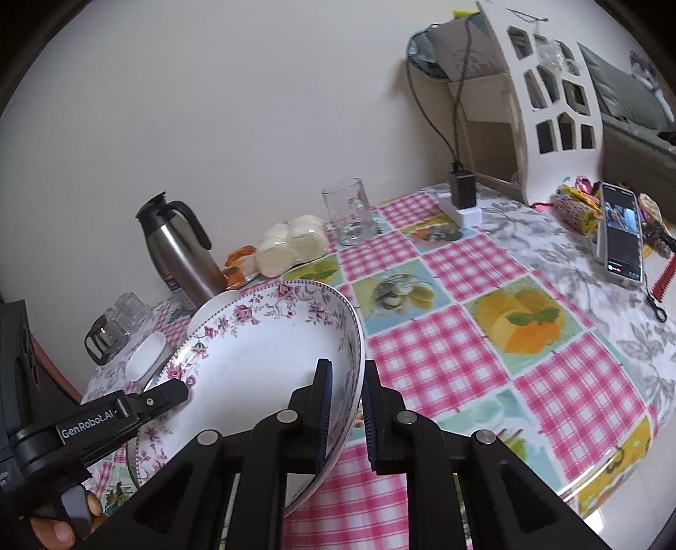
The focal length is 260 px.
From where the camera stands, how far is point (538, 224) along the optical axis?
353mm

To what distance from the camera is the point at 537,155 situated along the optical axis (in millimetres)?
349

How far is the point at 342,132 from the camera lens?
1.800ft

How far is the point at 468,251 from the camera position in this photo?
14.43 inches

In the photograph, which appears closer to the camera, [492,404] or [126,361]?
[492,404]

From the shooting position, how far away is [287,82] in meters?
0.457

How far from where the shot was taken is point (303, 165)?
1.903 ft

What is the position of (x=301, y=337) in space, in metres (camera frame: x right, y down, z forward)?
(-0.028, 0.026, 0.174)

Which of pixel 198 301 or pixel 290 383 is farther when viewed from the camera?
pixel 198 301

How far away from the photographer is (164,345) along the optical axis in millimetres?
350

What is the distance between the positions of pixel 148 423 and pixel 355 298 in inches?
11.92

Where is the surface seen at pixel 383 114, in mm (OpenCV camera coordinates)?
(104, -466, 534)

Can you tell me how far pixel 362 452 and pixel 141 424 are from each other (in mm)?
181

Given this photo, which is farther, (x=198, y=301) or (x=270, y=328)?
(x=198, y=301)

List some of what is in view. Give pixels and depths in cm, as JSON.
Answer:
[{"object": "plain cream wall", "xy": [254, 106], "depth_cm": 47.7}]

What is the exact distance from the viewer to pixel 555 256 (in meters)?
0.287

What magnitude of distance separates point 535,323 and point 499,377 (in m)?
0.085

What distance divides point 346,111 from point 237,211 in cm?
37.8
